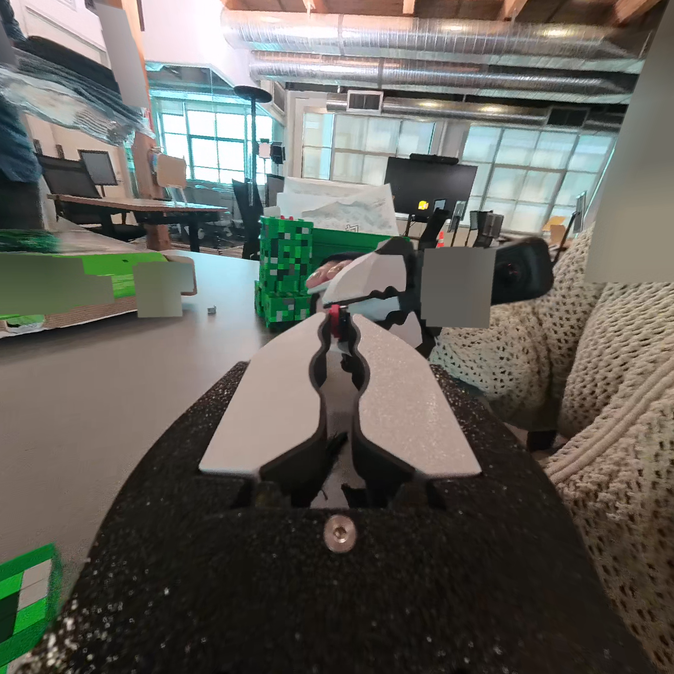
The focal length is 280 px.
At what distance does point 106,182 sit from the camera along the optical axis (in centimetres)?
295.7

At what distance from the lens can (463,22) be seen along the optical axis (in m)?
3.310

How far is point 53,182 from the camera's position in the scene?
2395 mm

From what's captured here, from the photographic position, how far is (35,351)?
0.290m

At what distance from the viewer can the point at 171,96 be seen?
4.835 m

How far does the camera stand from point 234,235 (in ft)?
16.158

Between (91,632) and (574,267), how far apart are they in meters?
0.414

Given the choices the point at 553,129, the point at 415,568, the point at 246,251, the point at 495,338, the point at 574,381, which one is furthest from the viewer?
the point at 553,129

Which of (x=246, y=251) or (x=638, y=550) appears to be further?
(x=246, y=251)

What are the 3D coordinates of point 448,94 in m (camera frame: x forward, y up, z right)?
(4.897, 4.204, 1.936)

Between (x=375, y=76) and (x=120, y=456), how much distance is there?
566.5cm

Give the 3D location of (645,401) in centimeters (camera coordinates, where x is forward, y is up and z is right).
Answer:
(18.6, -4.3, 20.3)

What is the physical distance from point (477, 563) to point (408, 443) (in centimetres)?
2.6

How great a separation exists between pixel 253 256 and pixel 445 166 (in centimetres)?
411.8

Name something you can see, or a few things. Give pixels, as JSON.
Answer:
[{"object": "green box", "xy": [109, 277]}]

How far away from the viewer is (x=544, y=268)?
7.56 inches

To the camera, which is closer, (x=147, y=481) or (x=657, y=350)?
(x=147, y=481)

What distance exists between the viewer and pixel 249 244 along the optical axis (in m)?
2.119
